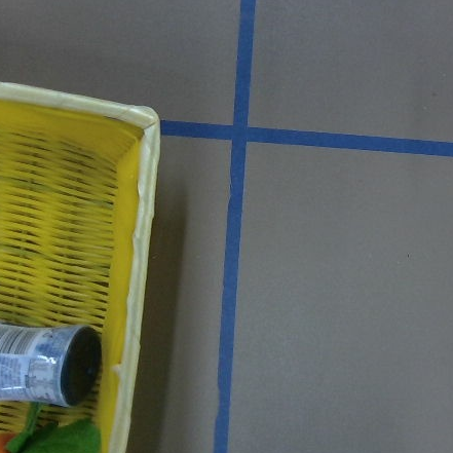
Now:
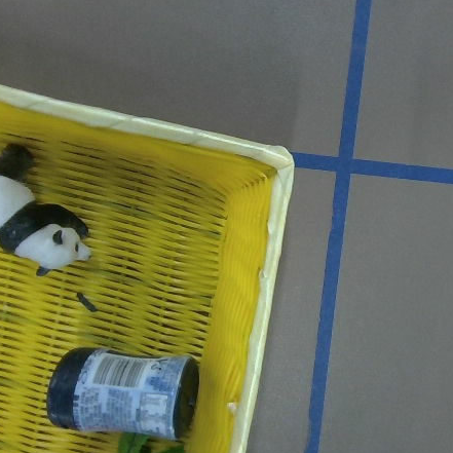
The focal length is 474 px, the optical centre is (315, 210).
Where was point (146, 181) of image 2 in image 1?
[40, 154]
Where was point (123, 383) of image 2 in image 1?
[13, 351]
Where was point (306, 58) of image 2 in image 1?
[196, 28]
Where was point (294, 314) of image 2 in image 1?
[196, 283]
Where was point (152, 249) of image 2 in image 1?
[49, 221]
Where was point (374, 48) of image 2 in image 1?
[263, 17]
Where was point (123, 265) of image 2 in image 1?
[22, 239]
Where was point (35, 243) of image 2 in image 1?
out of view
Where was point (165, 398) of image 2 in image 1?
[53, 363]
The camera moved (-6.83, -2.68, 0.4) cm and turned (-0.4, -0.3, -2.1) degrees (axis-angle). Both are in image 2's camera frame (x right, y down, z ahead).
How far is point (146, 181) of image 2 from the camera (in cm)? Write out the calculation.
Match in image 1: (40, 154)
Lens distortion: small
Corrected for the turn = (40, 154) rotated by (0.4, 0.3, 2.1) degrees = (45, 141)
Disparity in x = 45 - 146 = -101 px
Pixels from centre = 45 - 315 = -270 px
Depth = (focal length * move right - pixels from centre * move ahead) / disparity = (474 * (-6.83) - (-270) * 0.4) / (-101) = (-3237.42 - (-108)) / (-101) = -3129.42 / (-101) = 31.0 cm
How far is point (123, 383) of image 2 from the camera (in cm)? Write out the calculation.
Match in image 1: (13, 351)
Lens distortion: small
Corrected for the turn = (13, 351) rotated by (0.4, 0.3, 2.1) degrees = (12, 336)
Disparity in x = 12 - 123 = -111 px
Pixels from centre = 12 - 315 = -303 px
Depth = (focal length * move right - pixels from centre * move ahead) / disparity = (474 * (-6.83) - (-303) * 0.4) / (-111) = (-3237.42 - (-121.2)) / (-111) = -3116.22 / (-111) = 28.1 cm
